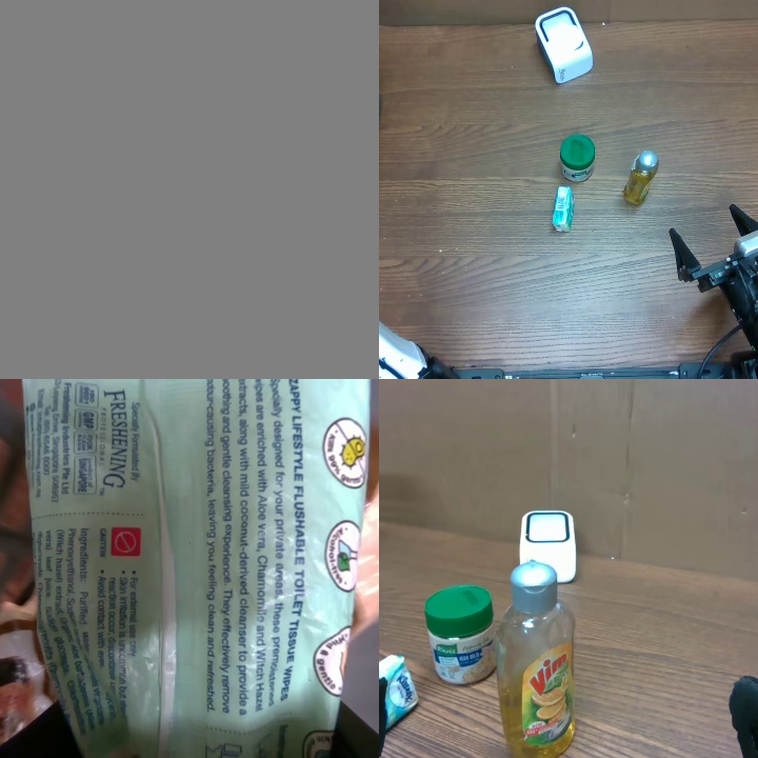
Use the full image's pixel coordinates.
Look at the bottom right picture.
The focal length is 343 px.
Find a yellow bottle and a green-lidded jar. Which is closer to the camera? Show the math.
Yellow bottle: pixel (537, 663), depth ≈ 23.1 cm
Green-lidded jar: pixel (459, 635), depth ≈ 32.3 cm
Comparison: 23.1 < 32.3
Closer: yellow bottle
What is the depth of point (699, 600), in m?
0.514
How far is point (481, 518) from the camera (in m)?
0.759
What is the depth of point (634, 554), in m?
0.642
